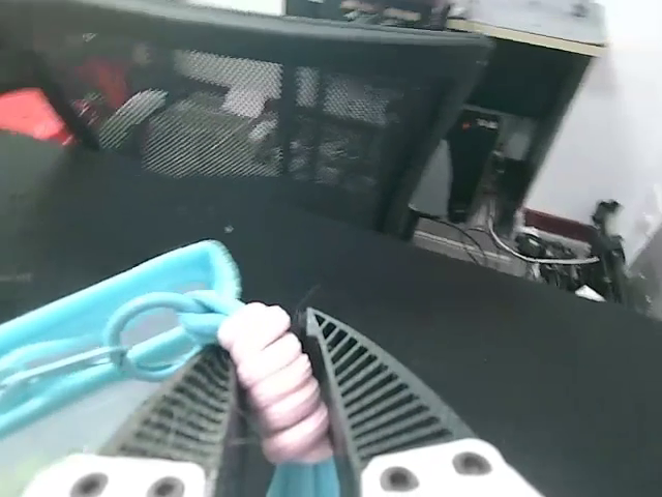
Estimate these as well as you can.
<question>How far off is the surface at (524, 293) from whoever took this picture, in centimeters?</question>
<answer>I'd say 43.6 cm.</answer>
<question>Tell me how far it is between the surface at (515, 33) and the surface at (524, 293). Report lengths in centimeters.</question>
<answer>My estimate is 106.0 cm.</answer>
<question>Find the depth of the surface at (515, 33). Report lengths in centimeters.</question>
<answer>The surface at (515, 33) sits about 124.7 cm away.</answer>
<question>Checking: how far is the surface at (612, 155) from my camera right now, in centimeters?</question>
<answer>That's 144.9 cm.</answer>
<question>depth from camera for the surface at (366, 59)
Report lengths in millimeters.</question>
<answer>Approximately 387 mm.</answer>
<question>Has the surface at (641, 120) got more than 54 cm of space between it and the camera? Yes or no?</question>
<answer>Yes.</answer>
